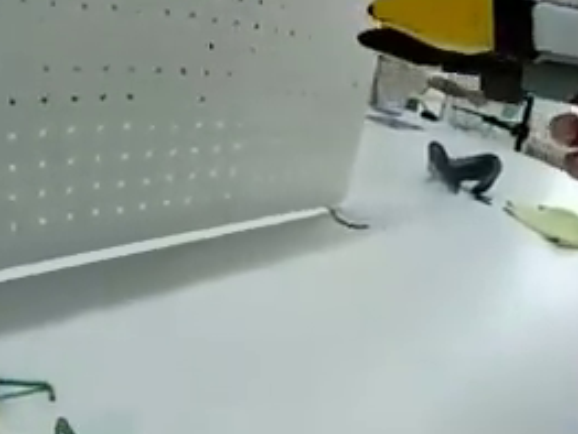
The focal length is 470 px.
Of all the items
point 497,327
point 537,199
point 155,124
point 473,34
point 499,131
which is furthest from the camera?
point 499,131

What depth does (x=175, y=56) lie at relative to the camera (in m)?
0.385

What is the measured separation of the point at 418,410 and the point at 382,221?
381 mm

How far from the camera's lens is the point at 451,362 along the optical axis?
1.230 ft

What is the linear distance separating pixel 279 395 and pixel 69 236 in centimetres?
23.0

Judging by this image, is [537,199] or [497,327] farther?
[537,199]

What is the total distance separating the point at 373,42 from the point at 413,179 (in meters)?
0.724

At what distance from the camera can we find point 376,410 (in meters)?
0.304

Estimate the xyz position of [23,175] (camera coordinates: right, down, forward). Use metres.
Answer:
(-0.210, -0.036, 0.327)

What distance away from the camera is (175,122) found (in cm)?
41.5

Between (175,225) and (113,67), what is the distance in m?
0.179

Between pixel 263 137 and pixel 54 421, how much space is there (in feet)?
1.183

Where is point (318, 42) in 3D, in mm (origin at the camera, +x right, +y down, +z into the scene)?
(36, -198, 504)

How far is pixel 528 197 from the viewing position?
3.477ft

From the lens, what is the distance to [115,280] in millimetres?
386

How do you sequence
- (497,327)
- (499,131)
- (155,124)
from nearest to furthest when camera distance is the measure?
1. (155,124)
2. (497,327)
3. (499,131)

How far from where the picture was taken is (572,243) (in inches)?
30.44

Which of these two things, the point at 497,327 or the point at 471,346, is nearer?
the point at 471,346

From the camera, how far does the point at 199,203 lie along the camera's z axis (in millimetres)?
478

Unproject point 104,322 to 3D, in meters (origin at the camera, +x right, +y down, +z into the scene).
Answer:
(-0.141, 0.081, 0.331)

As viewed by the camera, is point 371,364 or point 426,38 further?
point 371,364

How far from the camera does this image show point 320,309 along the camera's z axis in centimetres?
41.5

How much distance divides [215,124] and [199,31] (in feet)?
0.314
